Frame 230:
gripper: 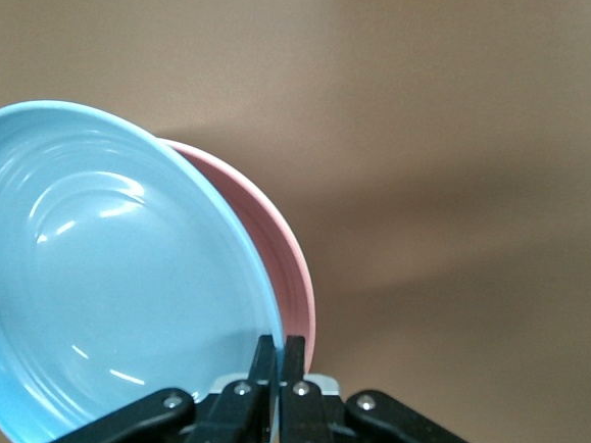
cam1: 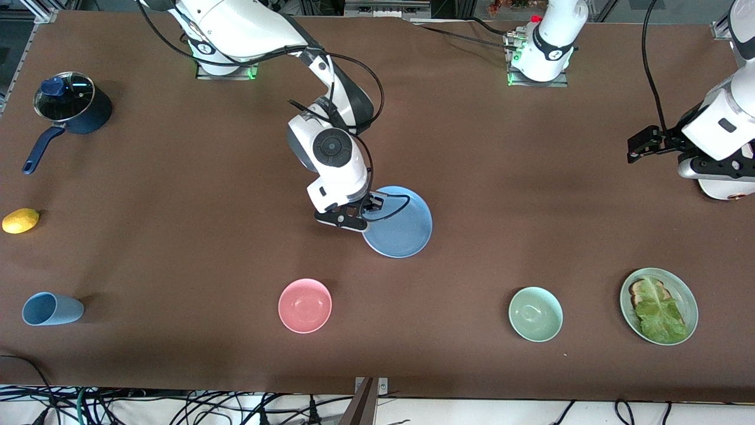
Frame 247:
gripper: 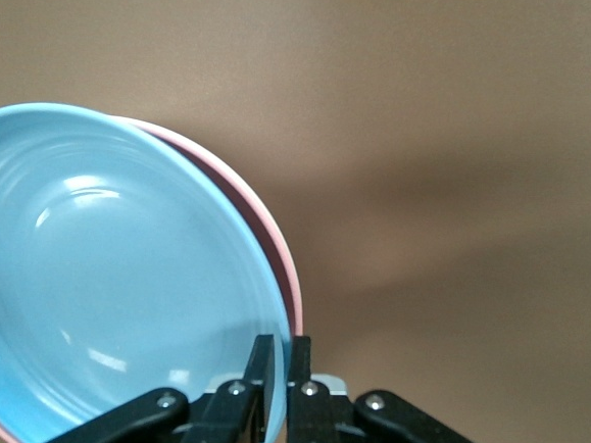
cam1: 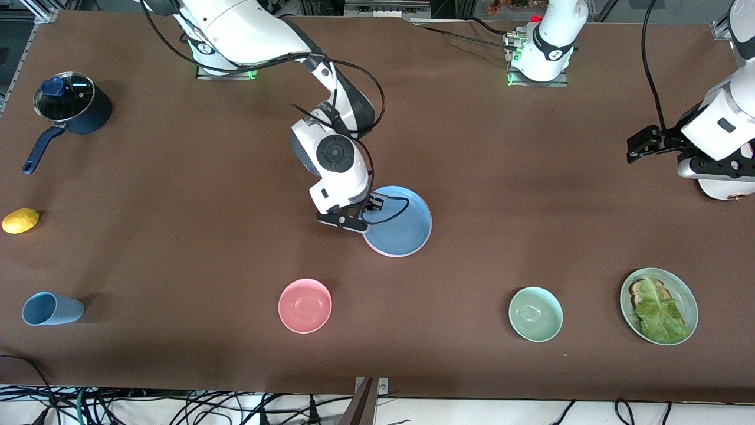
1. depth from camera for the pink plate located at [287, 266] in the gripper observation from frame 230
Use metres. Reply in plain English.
That's 0.211 m.
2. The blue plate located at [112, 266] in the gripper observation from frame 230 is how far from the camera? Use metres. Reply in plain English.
0.177 m, roughly.
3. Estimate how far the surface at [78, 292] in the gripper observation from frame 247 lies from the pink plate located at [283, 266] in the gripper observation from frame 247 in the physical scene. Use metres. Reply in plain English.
The distance is about 0.094 m.
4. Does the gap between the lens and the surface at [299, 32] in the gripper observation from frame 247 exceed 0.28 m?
No
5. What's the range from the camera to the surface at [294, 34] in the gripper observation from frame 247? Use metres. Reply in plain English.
Estimated at 0.198 m.
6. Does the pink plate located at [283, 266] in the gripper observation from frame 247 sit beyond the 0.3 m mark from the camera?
No
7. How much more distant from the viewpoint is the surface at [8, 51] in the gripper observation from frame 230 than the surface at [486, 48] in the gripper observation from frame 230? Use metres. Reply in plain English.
My estimate is 0.034 m.
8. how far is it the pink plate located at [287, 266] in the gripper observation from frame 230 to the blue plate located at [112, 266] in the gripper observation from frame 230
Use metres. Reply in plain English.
About 0.084 m.
